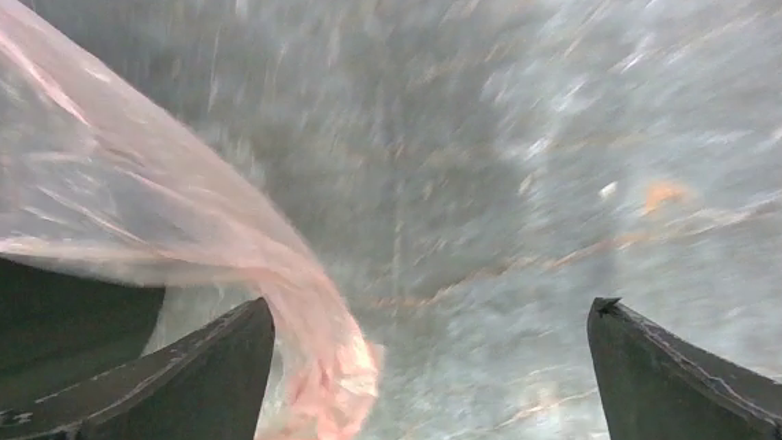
sideways move to the trash bag at (33, 167): Left: 16.5 cm
